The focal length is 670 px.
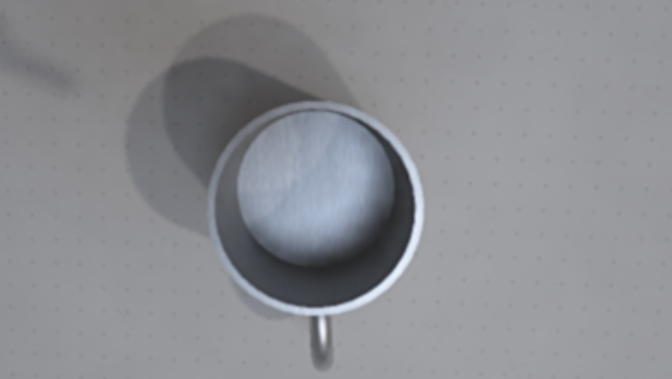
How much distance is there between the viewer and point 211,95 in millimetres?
349

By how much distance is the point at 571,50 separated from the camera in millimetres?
351

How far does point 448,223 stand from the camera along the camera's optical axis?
14.14 inches

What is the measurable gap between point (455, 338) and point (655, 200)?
126 mm

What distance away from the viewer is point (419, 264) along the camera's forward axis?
36.1 centimetres

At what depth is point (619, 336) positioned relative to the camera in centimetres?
36.8

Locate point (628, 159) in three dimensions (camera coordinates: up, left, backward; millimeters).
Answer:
(15, -150, -358)

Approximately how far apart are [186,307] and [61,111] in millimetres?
125

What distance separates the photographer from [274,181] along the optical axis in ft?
1.150

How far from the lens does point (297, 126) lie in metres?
0.348

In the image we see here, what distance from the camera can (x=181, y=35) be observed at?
345 millimetres

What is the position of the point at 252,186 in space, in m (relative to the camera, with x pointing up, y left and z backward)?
(0.001, 0.044, -0.350)

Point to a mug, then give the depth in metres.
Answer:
(316, 212), 0.353 metres
